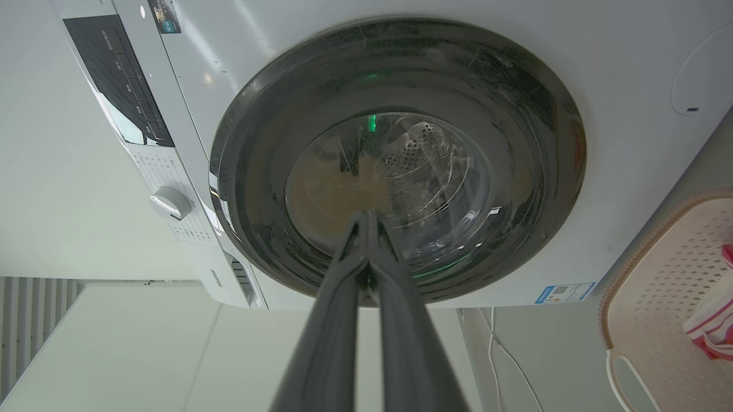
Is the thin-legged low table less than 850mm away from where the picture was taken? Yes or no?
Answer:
I don't see a thin-legged low table.
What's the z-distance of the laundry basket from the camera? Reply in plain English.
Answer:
Depth: 418mm.
